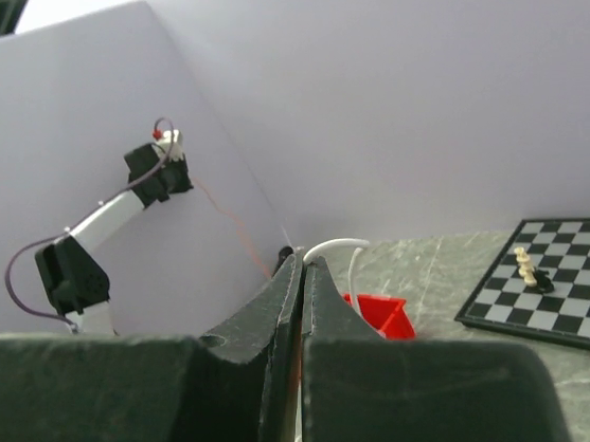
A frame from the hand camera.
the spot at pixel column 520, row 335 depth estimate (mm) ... 626
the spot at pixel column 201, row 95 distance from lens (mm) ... 1300
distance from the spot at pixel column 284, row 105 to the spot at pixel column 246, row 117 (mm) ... 168
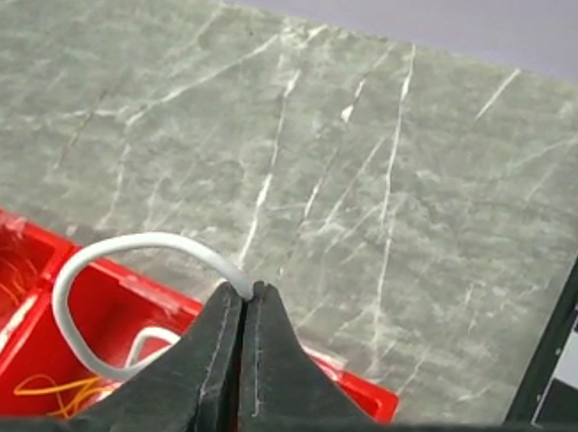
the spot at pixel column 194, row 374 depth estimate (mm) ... 93
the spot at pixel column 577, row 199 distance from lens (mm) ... 543
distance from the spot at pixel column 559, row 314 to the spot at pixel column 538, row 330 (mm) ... 23
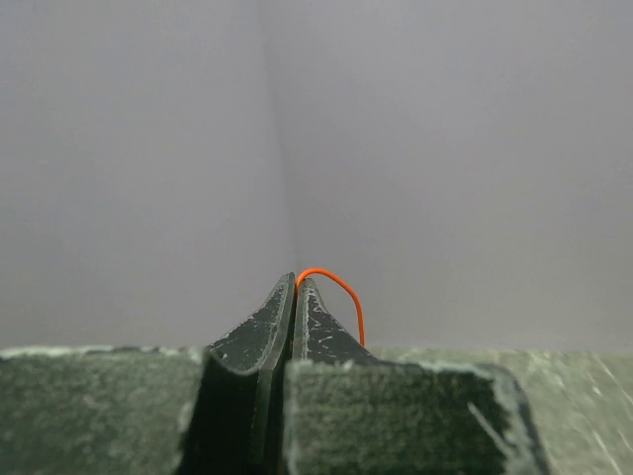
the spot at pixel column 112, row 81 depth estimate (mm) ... 255
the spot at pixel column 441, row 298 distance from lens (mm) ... 751
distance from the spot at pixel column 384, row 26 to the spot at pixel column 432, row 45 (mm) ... 67
